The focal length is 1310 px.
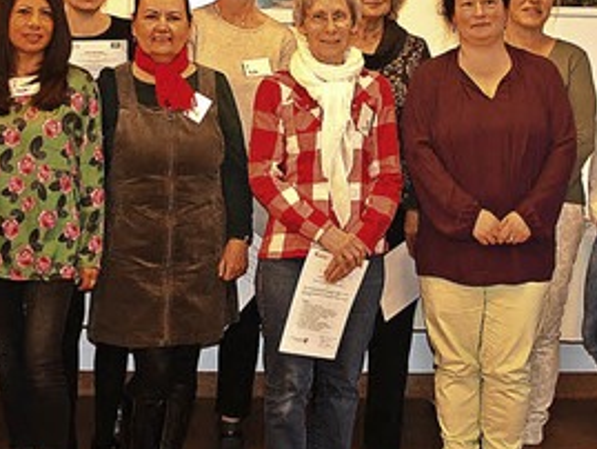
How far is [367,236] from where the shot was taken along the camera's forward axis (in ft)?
12.2

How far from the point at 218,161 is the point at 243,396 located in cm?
114

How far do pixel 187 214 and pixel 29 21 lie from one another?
0.69 m

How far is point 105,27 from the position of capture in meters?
4.19

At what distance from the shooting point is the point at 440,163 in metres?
3.74

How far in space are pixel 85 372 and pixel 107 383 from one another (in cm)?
157

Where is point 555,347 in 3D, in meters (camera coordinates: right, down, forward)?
(0.86, 0.41, 4.47)

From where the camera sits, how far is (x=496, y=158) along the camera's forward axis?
12.1ft

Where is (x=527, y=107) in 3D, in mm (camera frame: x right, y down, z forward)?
(639, -327, 3726)

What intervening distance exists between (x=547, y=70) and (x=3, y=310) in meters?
1.69

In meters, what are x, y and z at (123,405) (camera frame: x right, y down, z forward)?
(-0.57, 0.59, 4.24)

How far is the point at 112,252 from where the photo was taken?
3697 millimetres

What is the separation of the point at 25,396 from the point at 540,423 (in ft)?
5.77

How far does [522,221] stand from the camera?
368cm

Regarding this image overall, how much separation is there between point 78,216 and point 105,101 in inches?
14.0

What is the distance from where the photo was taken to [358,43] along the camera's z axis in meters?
4.18

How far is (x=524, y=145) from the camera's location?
3.71 meters

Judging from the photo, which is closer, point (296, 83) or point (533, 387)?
point (296, 83)

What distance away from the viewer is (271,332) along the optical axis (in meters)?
3.75

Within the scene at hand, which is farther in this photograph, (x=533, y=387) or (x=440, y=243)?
(x=533, y=387)
